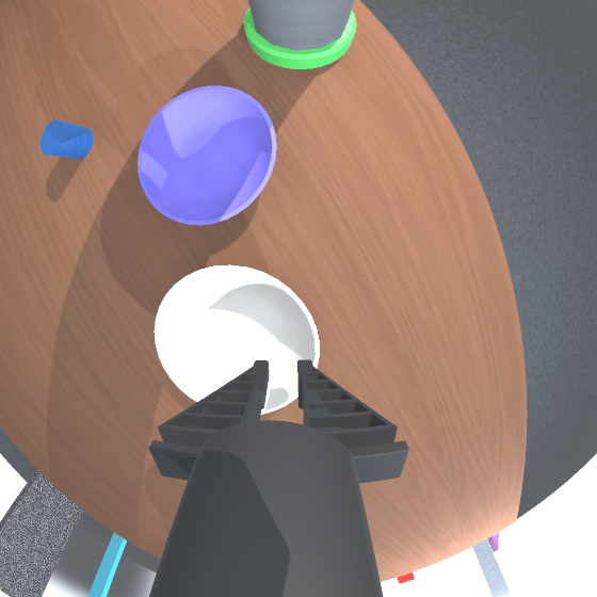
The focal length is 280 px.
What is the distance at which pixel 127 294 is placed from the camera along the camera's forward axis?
0.741ft

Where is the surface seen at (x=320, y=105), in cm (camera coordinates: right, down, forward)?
(1.7, -15.1, 17.9)

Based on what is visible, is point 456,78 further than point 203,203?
Yes

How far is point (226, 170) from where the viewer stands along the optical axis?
19.2 centimetres

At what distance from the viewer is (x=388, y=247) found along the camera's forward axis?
0.22 metres

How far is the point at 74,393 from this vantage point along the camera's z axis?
0.27 m

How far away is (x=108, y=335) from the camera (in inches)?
9.41

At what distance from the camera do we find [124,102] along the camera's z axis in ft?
0.56

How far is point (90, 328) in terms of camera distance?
0.777 ft

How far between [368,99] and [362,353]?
221 mm

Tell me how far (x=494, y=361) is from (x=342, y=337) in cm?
18.9

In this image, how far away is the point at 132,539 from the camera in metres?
0.43

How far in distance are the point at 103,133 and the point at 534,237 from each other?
1.49 m

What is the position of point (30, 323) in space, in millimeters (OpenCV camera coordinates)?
(-344, 32, 235)

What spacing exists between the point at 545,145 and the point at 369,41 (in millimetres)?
1377

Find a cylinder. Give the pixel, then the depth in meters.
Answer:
[66,140], 0.145 meters

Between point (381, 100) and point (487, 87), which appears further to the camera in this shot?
point (487, 87)

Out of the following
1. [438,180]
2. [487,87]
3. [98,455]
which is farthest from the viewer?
[487,87]

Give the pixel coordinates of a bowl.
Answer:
[234,332]
